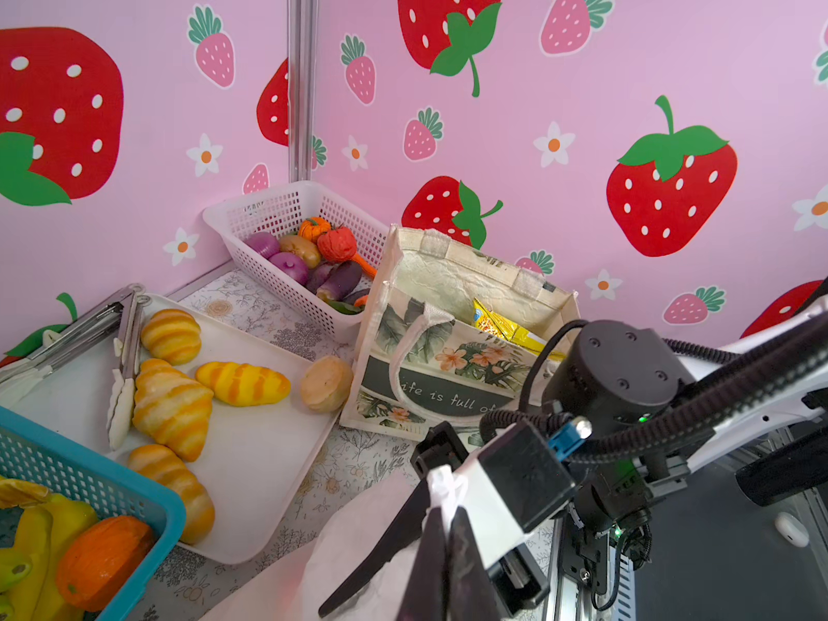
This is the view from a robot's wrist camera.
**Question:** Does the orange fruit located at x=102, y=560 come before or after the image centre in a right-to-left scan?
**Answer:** after

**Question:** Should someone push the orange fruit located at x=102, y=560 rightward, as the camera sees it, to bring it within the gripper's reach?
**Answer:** yes

